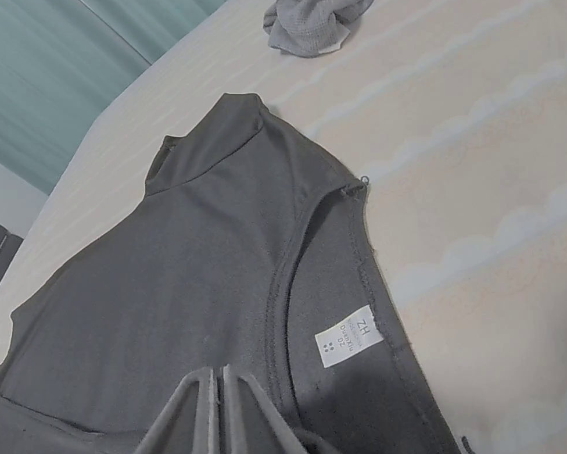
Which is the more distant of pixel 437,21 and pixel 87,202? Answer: Pixel 87,202 is the farther one.
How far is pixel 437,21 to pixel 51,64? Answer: roughly 2.044 m
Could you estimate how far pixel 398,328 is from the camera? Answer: Approximately 0.132 m.
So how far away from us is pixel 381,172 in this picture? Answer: That's 0.189 m.
